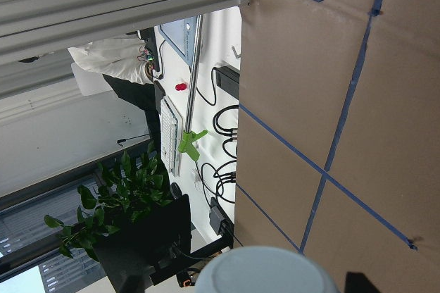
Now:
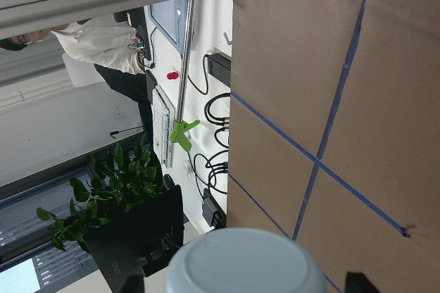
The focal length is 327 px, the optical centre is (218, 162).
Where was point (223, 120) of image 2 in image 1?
[231, 131]
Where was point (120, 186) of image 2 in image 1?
[127, 194]
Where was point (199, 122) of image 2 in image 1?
[207, 132]
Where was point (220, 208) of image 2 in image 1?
[227, 217]
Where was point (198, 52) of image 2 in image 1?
[207, 65]
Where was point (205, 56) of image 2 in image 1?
[214, 69]
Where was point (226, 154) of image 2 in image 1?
[234, 164]
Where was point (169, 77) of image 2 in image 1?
[177, 88]
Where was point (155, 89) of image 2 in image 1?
[163, 100]
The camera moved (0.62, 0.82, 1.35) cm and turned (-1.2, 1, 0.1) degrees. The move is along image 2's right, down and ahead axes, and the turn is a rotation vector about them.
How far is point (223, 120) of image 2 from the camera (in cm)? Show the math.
Match in image 1: (231, 131)
Lens distortion: small
Corrected for the turn = (231, 131) rotated by (1.2, -1, -0.1) degrees = (225, 124)
Disparity in y = 124 - 120 = 4 px, too small to triangulate
Estimated depth: about 80.7 cm
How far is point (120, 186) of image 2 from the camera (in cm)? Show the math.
Match in image 1: (127, 194)
Lens distortion: small
Corrected for the turn = (127, 194) rotated by (1.2, -1, -0.1) degrees = (121, 187)
Disparity in x = 121 - 120 = 1 px, too small to triangulate
Estimated depth: about 298.0 cm
